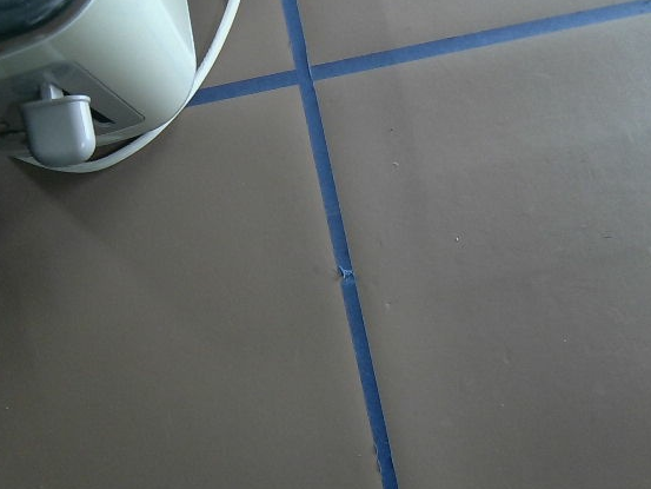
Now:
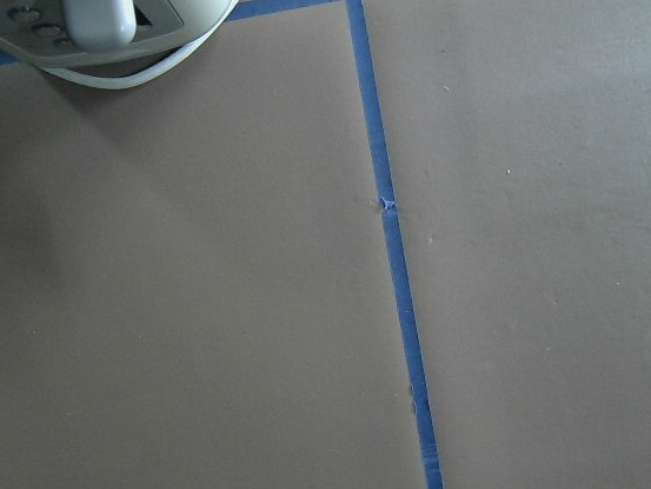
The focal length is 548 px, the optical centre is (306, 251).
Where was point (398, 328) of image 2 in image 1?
[360, 390]
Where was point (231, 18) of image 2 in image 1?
[192, 103]
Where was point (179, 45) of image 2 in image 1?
[142, 133]
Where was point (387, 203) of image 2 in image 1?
[345, 272]
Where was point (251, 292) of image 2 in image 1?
[218, 361]
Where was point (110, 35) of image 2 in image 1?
[70, 153]
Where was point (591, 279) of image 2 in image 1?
[539, 338]
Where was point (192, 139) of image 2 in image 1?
[158, 217]
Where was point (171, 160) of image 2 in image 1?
[138, 238]
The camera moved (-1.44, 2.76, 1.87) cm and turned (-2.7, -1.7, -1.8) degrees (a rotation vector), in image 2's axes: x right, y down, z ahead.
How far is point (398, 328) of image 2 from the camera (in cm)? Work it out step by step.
Match in image 1: (360, 390)
Lens distortion: small
Without the rotation = (360, 390) rotated by (2.7, 1.7, 1.8) degrees = (372, 365)
Shift in y = 365 - 328 = 37 px
Pixels from centre = 365 - 251 = 114 px
Depth = (focal length * move down - pixels from centre * move ahead) / shift = (548 * 2.76 - 114 * 1.87) / 37 = (1512.48 - 213.18) / 37 = 1299.3 / 37 = 35.1 cm
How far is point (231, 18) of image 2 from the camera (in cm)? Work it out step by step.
Match in image 1: (192, 103)
Lens distortion: small
Without the rotation = (192, 103) rotated by (2.7, 1.7, 1.8) degrees = (213, 73)
Shift in y = 73 - 18 = 55 px
Pixels from centre = 73 - 251 = -178 px
Depth = (focal length * move down - pixels from centre * move ahead) / shift = (548 * 2.76 - (-178) * 1.87) / 55 = (1512.48 - (-332.86)) / 55 = 1845.34 / 55 = 33.6 cm
